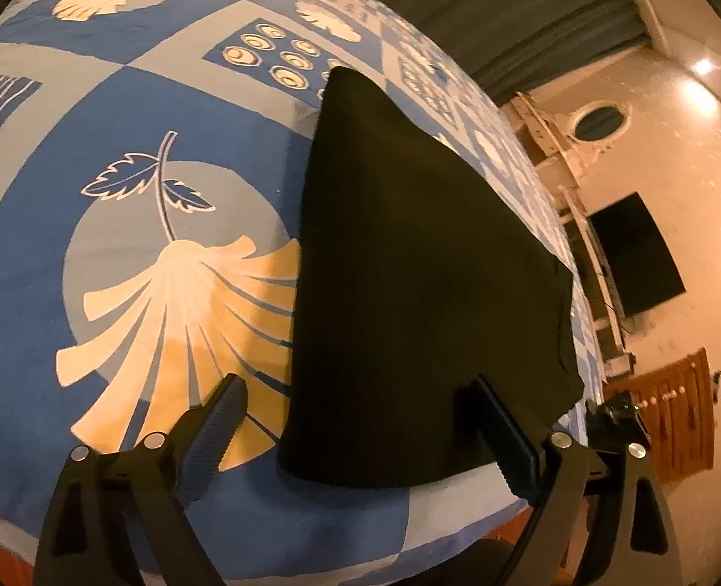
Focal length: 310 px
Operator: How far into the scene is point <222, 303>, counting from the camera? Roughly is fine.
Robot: 11 cm
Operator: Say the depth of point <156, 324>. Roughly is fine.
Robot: 9 cm
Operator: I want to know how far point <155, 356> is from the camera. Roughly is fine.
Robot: 9 cm
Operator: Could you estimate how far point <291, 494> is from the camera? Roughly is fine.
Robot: 10 cm
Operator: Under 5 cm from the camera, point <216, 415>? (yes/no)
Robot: no
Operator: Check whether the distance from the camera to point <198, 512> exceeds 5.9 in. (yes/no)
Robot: no
